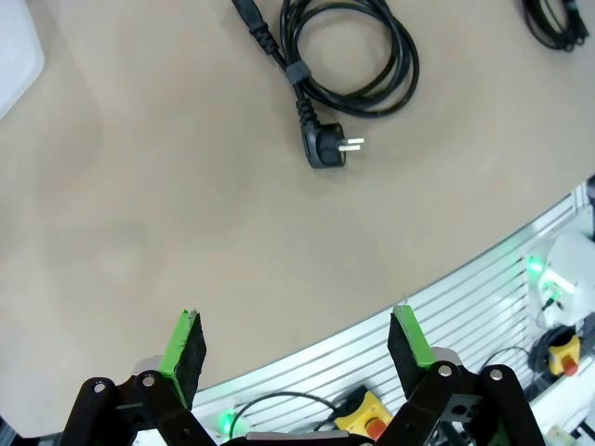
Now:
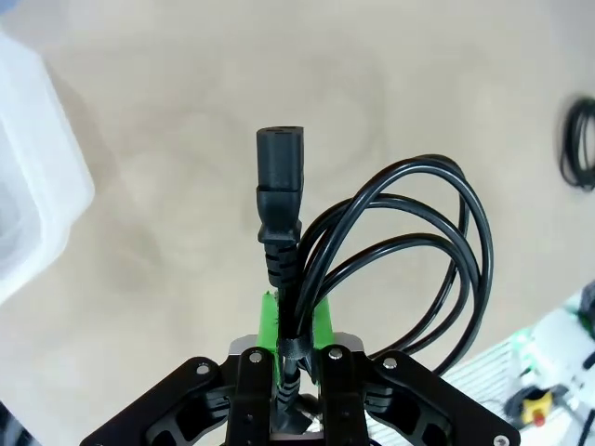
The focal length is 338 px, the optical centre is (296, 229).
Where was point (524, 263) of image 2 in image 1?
[519, 129]
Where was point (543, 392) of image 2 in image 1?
[570, 335]
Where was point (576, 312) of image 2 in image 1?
[591, 237]
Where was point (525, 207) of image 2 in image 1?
[503, 63]
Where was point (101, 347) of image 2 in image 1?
[43, 249]
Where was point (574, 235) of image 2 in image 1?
[567, 108]
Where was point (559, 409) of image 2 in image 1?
[588, 358]
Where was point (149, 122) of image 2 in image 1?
out of view
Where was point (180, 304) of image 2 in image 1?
[123, 173]
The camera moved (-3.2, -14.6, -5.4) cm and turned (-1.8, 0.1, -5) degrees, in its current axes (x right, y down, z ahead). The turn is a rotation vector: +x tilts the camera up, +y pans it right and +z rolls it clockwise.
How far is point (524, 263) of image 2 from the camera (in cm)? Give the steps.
Same point in image 1: (519, 129)
Lens distortion: too large to triangulate
Depth by eye ≈ 36.4 cm
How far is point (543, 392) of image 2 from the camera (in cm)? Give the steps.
Same point in image 1: (570, 335)
Lens distortion: too large to triangulate
Depth by eye ≈ 65.0 cm
